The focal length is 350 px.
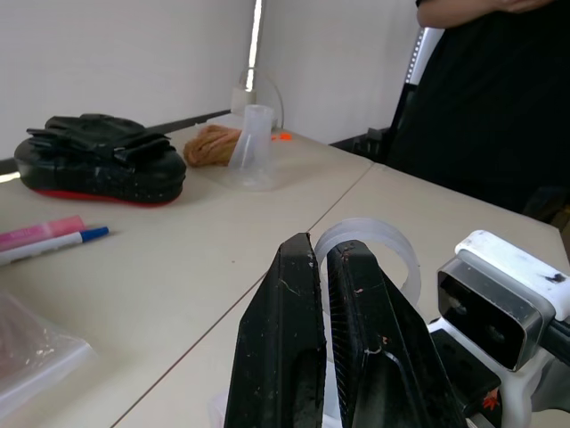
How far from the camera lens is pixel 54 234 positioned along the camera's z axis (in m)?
0.387

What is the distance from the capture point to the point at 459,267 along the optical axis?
0.486 ft

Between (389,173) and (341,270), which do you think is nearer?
(341,270)

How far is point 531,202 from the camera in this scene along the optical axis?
874 mm

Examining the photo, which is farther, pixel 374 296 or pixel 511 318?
pixel 511 318

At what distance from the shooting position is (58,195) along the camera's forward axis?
1.487 feet

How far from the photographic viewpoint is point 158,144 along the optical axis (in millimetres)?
493

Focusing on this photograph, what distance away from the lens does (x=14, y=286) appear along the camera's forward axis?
12.94 inches

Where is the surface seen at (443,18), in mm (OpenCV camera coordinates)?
(386, -477, 830)

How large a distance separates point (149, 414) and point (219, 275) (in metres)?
0.163

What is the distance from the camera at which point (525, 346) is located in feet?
0.434

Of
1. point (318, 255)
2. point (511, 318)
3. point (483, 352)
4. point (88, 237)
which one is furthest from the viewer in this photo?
point (88, 237)

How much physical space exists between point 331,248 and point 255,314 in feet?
0.093

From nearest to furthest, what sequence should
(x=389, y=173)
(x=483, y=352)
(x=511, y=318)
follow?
(x=511, y=318) < (x=483, y=352) < (x=389, y=173)

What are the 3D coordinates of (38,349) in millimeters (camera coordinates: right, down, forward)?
(-185, 101, 264)

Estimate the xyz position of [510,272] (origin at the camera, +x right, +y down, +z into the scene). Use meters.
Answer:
(0.089, 0.022, 0.135)

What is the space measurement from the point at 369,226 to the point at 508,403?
0.418ft

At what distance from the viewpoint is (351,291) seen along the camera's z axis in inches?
2.67

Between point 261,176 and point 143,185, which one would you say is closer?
point 143,185

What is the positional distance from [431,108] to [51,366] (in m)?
0.899

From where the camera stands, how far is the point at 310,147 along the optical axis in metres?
0.826

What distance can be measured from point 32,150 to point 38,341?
29.7 cm

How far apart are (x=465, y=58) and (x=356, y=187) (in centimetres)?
46.5
